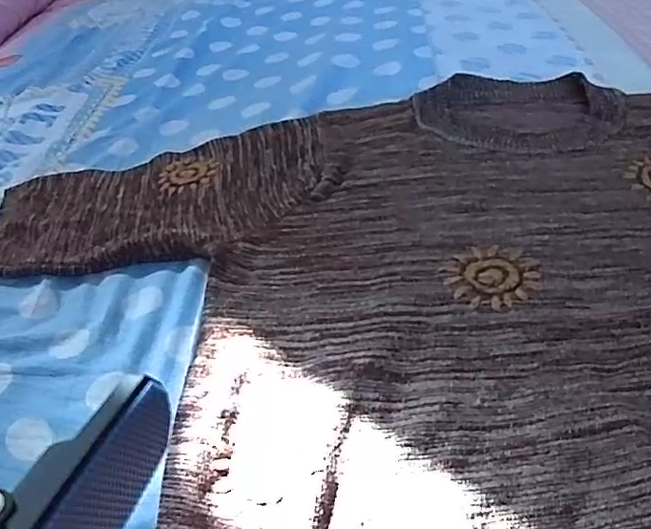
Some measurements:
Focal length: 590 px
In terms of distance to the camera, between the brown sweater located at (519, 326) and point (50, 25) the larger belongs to point (50, 25).
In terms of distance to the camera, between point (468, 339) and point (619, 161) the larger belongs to point (619, 161).
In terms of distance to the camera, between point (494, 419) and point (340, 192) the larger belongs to point (340, 192).
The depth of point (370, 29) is 678 millimeters.
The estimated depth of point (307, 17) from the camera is 754 millimeters.
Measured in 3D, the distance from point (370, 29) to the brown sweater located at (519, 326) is 507 millimeters.
